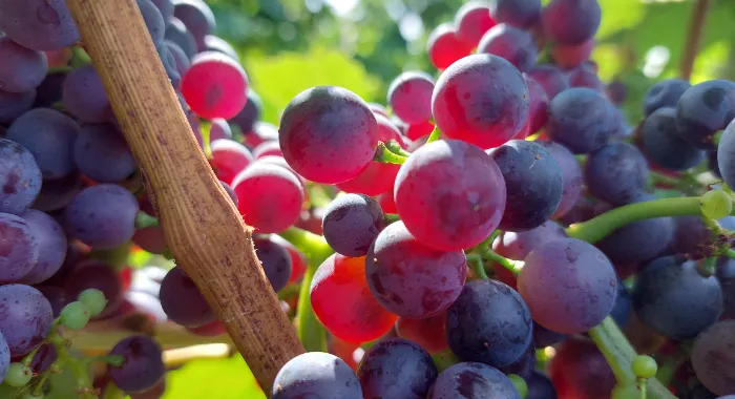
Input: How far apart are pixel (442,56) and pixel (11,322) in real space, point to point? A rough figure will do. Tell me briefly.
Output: Best guess: 5in.
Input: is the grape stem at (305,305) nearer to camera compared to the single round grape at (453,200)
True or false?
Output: False
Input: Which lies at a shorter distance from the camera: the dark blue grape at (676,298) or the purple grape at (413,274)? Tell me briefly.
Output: It looks like the purple grape is nearer.
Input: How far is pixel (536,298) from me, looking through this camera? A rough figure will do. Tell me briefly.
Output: It's about 6in away.
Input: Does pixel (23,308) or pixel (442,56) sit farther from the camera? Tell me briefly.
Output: The more distant is pixel (442,56).
